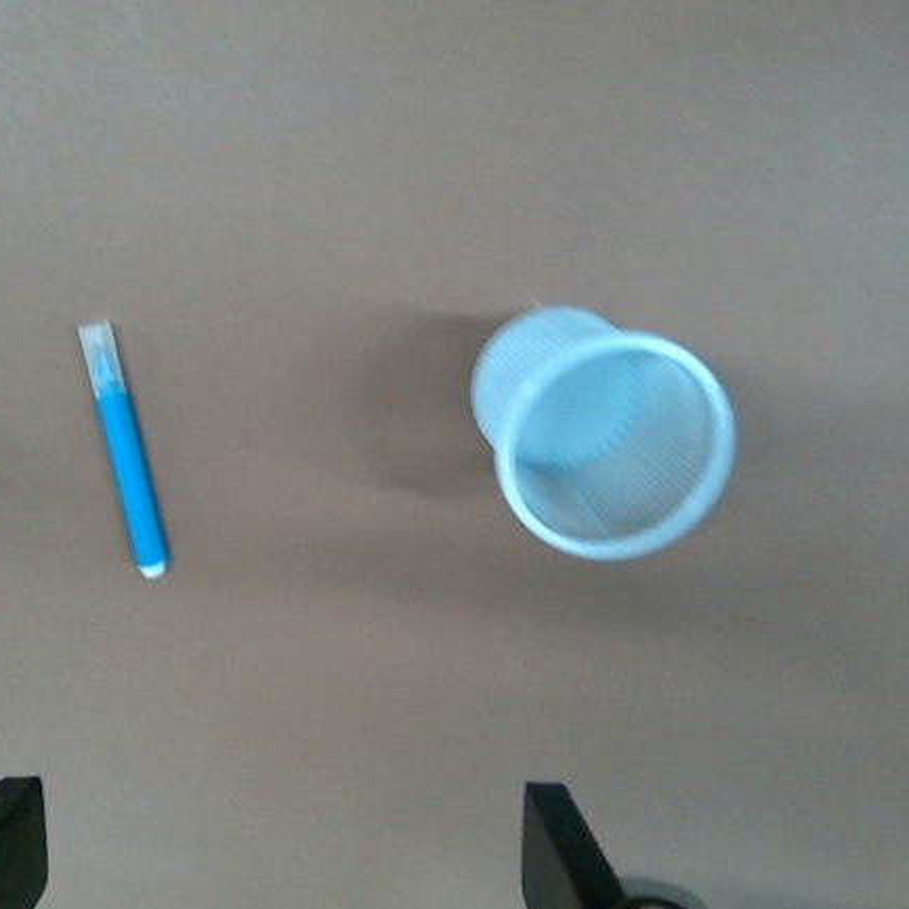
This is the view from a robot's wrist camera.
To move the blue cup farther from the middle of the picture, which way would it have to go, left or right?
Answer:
right
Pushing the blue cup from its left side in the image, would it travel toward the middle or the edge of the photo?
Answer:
the edge
